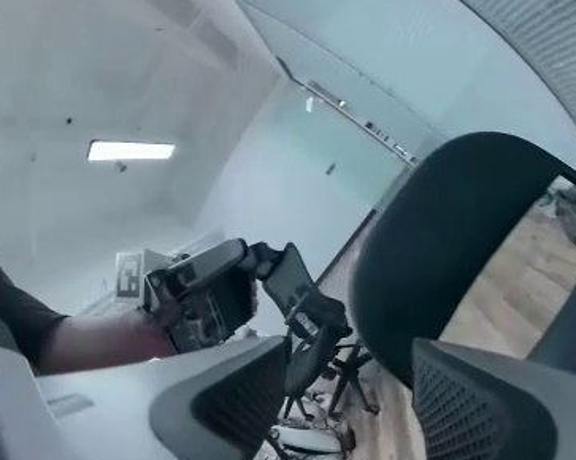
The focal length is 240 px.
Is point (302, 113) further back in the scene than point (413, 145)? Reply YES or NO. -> YES.
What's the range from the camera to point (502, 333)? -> 0.73 meters.
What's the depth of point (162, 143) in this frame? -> 3.01 meters.
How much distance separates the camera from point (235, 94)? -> 3.89 meters.
